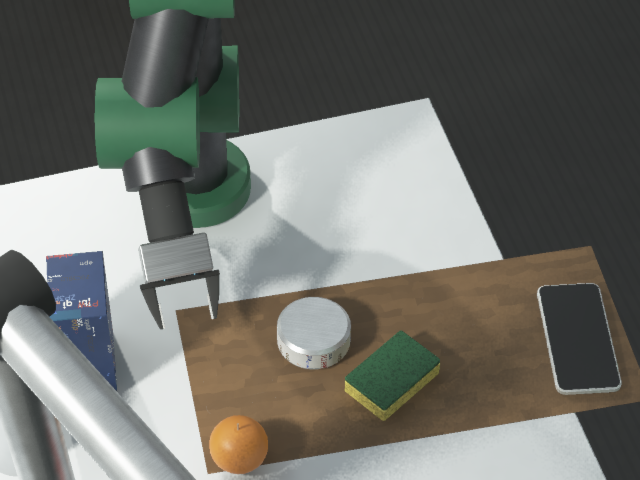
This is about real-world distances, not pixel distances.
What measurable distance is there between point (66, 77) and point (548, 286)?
1.38m

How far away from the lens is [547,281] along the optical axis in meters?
2.17

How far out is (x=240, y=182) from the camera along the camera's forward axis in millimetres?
2224

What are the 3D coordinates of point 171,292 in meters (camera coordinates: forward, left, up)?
(2.157, 0.177, -0.062)

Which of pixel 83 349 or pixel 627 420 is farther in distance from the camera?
pixel 627 420

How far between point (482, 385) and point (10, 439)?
622 millimetres

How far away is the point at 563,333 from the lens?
2.11 metres

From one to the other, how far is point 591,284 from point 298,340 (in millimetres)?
365

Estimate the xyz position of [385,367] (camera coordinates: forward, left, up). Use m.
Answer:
(2.055, -0.074, -0.144)

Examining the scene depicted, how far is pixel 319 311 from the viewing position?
82.52 inches

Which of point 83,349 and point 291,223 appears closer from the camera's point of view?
point 83,349

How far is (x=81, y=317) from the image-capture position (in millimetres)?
1941

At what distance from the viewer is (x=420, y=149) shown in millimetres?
2311

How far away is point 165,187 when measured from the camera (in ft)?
6.53

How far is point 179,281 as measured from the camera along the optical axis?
6.571ft

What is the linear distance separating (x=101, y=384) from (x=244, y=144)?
0.83 meters

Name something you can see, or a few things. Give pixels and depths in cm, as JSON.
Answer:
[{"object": "sponge", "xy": [392, 375], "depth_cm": 204.8}, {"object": "can", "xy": [313, 333], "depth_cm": 207.5}]
